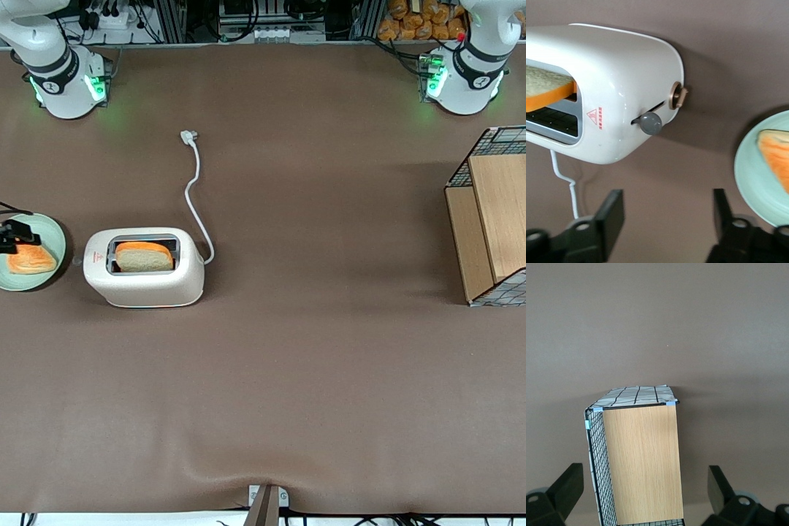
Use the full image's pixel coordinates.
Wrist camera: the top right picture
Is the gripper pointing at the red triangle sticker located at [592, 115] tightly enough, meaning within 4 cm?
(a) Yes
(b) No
(b)
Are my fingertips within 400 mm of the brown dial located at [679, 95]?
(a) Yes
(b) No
(a)
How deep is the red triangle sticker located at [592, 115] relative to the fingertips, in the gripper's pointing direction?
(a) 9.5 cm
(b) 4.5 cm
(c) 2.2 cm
(a)
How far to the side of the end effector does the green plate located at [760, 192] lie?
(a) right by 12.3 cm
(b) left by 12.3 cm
(a)
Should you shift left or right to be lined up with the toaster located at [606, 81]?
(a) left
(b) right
(a)
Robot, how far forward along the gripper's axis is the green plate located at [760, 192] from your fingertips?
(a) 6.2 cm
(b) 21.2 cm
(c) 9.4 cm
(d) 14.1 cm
(b)
